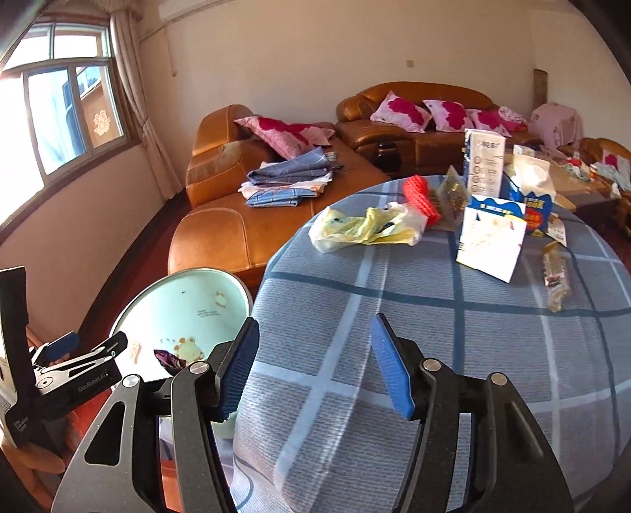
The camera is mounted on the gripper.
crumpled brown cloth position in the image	not in the image
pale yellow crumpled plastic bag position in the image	<363, 231>
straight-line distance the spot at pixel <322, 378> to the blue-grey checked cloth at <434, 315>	11.6 centimetres
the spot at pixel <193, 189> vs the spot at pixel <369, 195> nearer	the spot at pixel <369, 195>
